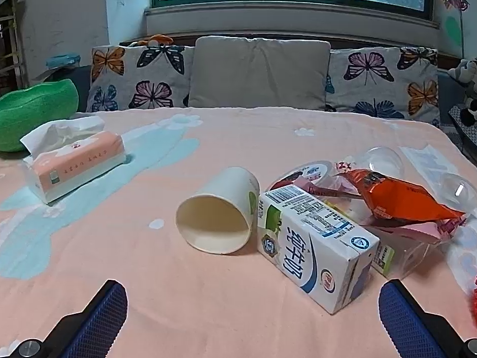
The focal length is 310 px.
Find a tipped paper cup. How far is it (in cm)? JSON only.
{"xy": [218, 212], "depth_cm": 30.7}
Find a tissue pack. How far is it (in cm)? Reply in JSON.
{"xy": [74, 165], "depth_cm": 40.9}
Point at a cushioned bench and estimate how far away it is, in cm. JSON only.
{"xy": [262, 78], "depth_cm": 122.5}
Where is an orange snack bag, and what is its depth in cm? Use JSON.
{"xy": [401, 198], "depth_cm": 23.2}
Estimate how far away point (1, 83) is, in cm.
147.9
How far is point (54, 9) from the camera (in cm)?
130.4
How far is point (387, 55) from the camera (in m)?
1.171
